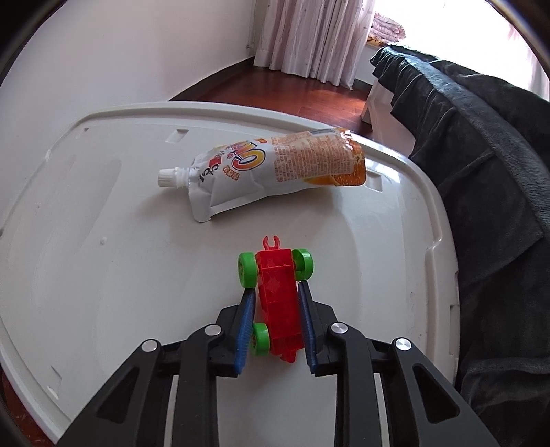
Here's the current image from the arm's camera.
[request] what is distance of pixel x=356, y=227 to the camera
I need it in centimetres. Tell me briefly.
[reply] Close to 17.0 cm.
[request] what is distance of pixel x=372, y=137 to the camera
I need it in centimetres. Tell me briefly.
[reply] Close to 93.3 cm.
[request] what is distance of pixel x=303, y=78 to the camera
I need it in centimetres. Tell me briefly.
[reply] Close to 129.5 cm.
